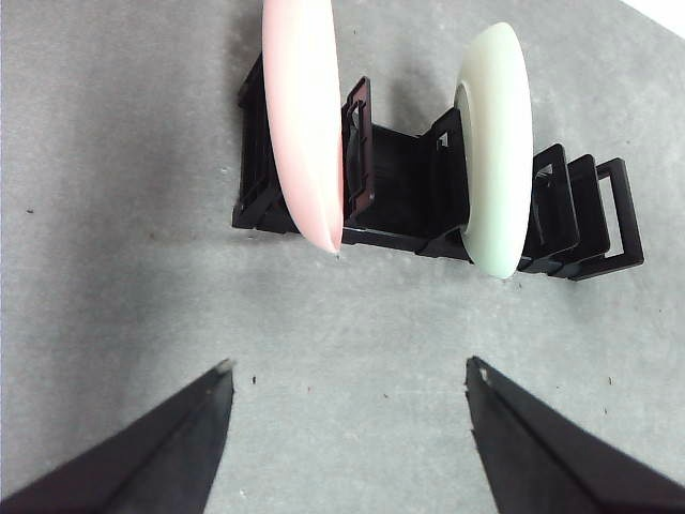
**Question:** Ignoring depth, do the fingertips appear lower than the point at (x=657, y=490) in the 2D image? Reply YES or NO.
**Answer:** NO

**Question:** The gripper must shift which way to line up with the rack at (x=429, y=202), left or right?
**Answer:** right

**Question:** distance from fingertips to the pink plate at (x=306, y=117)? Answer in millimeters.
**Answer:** 165 millimeters

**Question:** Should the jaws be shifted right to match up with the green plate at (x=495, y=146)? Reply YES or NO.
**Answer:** YES

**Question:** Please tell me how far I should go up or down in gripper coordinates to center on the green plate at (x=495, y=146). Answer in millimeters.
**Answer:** 27 millimeters up

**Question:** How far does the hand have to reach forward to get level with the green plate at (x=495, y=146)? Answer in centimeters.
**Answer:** 22.1 centimeters

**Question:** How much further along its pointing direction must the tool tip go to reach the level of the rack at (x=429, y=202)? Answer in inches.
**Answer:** 13.2 inches

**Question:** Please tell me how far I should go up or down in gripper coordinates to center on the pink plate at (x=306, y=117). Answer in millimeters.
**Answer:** 51 millimeters up

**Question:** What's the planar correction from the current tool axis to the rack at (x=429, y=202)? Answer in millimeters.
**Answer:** 72 millimeters right / 39 millimeters down

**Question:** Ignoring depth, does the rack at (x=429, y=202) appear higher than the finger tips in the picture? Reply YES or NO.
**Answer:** YES

